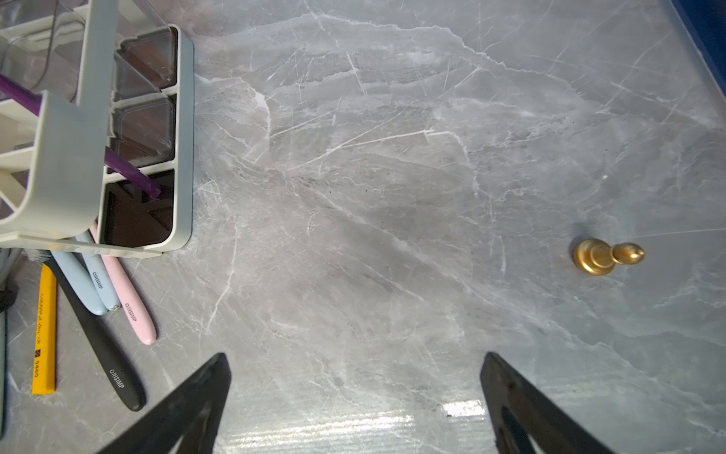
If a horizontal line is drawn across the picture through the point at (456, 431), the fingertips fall above it.
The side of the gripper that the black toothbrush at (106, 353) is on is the left.
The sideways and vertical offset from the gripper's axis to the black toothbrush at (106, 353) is 8.6 inches to the left and 4.2 inches down.
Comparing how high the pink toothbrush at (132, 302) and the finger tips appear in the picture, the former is higher.
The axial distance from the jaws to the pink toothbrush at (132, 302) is 4.3 inches.
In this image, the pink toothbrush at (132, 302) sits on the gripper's left.
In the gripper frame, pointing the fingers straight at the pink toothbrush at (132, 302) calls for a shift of 7.9 inches to the left and 3.0 inches down.
